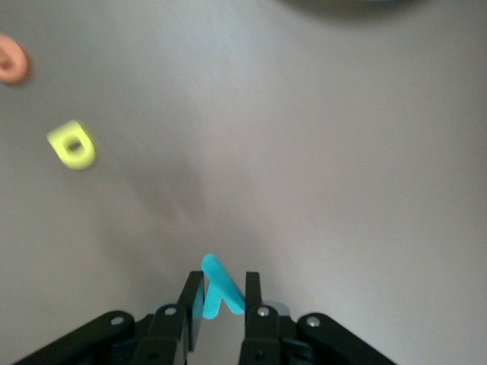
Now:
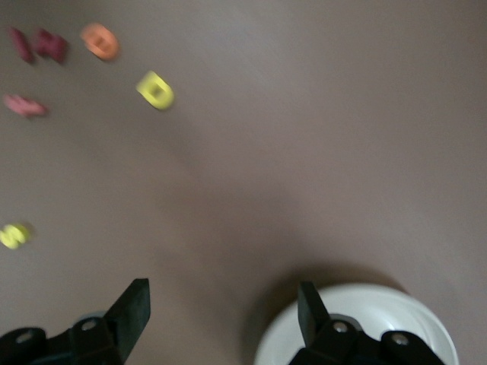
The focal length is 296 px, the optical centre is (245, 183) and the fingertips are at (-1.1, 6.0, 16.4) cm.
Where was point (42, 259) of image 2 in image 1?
out of view
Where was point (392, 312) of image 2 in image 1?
out of view
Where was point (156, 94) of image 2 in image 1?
[73, 150]
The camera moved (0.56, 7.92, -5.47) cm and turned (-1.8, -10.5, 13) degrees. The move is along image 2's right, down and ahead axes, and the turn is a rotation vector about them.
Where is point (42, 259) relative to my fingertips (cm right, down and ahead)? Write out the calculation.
Match in image 1: out of view, so can't triangulate
Estimated depth: about 31.1 cm
Right of the camera: about -21.6 cm
Down from the camera: about 8.1 cm
Offset = (right, down, depth) - fingertips = (-21.6, 8.1, 31.1) - (-1.1, 6.0, 16.4) = (-20.5, 2.1, 14.7) cm
Would closing now pinch that exact spot? no
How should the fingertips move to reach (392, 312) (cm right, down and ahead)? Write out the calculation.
Match in image 1: out of view, so can't triangulate
Estimated depth: about 29.2 cm
Right of the camera: about 14.7 cm
Down from the camera: about 12.9 cm
Offset = (right, down, depth) - fingertips = (14.7, 12.9, 29.2) - (-1.1, 6.0, 16.4) = (15.8, 6.9, 12.8) cm
Would closing now pinch that exact spot? no
